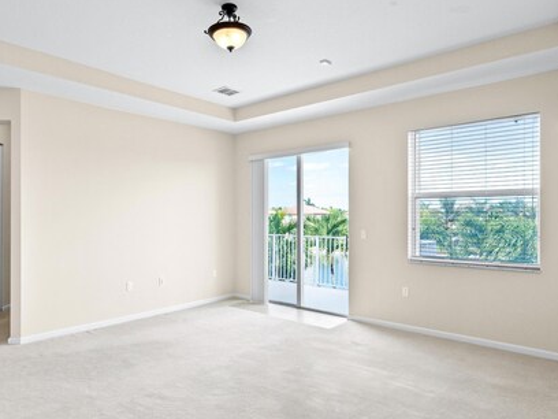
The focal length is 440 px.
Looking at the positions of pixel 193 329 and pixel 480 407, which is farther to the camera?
pixel 193 329

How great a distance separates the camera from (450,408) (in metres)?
2.97

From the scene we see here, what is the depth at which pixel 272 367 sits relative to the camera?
374 cm

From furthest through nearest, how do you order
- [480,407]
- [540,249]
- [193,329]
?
[193,329]
[540,249]
[480,407]

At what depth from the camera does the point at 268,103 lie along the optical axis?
5.62 metres

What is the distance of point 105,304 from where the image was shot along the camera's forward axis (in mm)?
5100

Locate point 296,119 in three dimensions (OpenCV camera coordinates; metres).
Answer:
(0.22, -1.19, 5.88)

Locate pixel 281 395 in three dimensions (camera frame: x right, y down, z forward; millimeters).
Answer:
(11, 1349, 3161)

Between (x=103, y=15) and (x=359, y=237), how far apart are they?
361 cm

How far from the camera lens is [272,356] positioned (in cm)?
403

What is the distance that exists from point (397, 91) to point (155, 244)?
3478 millimetres

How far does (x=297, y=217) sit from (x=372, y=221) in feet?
4.22

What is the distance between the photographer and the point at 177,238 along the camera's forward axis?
5.98 m

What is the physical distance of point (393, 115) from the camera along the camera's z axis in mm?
5101

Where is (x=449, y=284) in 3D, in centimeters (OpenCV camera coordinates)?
(178, 78, 465)

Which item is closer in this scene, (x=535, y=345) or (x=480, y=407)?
(x=480, y=407)

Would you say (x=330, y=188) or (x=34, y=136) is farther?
(x=330, y=188)

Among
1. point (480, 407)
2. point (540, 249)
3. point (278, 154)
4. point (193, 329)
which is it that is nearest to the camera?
point (480, 407)

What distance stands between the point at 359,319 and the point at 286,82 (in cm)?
293

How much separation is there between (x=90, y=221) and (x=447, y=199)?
3.98 m

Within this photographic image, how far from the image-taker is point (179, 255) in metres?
6.01

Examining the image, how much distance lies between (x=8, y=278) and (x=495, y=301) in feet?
20.2

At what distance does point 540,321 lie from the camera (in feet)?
13.4
